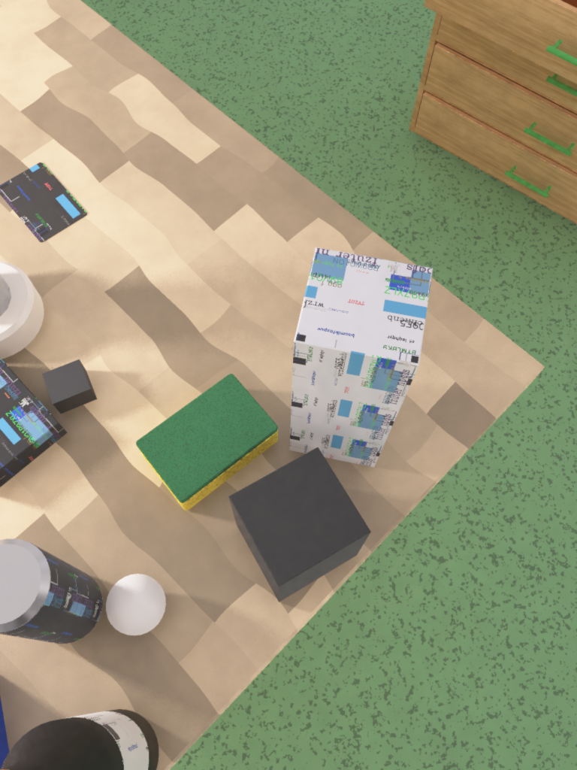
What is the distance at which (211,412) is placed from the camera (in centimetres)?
53.9

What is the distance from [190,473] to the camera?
518 mm

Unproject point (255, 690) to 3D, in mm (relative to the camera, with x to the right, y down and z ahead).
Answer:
(-64, 585, 1278)

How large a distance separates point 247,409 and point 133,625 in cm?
18.2

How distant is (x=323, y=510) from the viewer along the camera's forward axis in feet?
1.46

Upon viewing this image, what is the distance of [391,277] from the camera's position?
0.40 metres

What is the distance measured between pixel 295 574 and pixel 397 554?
100.7cm

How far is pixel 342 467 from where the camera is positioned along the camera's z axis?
1.820 feet

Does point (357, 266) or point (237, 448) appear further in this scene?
point (237, 448)

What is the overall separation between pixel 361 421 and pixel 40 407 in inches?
10.49

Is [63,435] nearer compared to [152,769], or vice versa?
[152,769]

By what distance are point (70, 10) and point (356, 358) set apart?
641 millimetres

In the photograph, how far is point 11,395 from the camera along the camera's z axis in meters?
0.55

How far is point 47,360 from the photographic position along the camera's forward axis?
1.940ft

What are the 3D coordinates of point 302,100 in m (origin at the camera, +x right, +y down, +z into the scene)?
(0.039, -0.807, 1.894)

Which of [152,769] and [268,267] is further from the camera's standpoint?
[268,267]

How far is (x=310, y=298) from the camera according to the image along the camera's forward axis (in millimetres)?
391
